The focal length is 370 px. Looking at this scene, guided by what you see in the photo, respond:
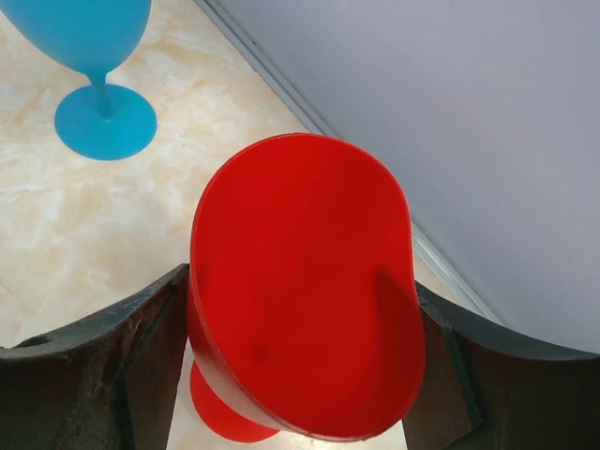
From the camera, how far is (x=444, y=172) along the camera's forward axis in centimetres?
33.1

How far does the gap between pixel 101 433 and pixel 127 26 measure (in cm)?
20.4

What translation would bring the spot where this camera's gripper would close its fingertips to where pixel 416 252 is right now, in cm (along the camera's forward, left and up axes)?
(18.8, -11.1, -0.2)

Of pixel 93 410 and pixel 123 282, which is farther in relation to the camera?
pixel 123 282

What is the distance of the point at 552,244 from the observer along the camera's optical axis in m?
0.292

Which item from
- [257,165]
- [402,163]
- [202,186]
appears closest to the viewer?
[257,165]

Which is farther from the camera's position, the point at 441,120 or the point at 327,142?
the point at 441,120

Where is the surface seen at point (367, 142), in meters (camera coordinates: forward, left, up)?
(0.376, -0.069, 0.087)

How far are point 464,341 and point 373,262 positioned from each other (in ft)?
0.159

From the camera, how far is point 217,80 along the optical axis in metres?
0.349

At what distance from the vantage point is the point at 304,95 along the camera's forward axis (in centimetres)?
37.4

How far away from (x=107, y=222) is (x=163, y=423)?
7.86 inches

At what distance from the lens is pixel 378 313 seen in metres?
0.123

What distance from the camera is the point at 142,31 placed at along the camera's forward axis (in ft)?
0.696

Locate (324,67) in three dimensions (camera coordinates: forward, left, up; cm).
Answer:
(36.9, -2.5, 16.3)

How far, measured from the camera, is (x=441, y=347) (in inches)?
3.37

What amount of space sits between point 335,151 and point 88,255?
0.212 m

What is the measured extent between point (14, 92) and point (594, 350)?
522 mm

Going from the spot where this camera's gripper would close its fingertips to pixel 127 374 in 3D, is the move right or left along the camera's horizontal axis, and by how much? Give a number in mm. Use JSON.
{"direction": "left", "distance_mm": 34}

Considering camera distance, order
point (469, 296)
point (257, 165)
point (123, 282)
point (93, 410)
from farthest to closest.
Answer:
1. point (469, 296)
2. point (123, 282)
3. point (257, 165)
4. point (93, 410)

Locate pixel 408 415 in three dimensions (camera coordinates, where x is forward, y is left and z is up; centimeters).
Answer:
(11.0, -3.3, -5.7)

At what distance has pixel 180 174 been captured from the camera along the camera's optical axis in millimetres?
297

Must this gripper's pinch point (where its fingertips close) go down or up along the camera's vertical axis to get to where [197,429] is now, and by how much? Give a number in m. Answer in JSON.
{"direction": "down", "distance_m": 0.107}

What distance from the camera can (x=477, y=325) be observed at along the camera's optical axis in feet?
0.295

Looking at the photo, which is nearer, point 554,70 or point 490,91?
point 554,70

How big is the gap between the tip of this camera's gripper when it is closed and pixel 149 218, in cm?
16.9

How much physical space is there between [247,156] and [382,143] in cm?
27.9
